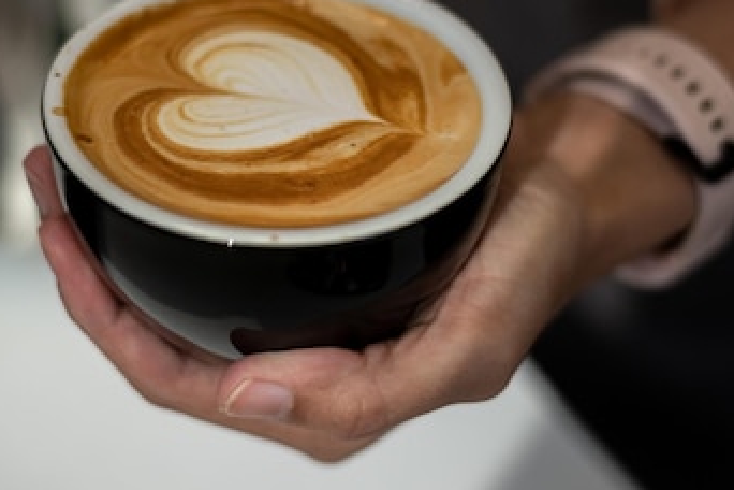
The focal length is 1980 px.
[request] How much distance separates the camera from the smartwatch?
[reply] 520 mm
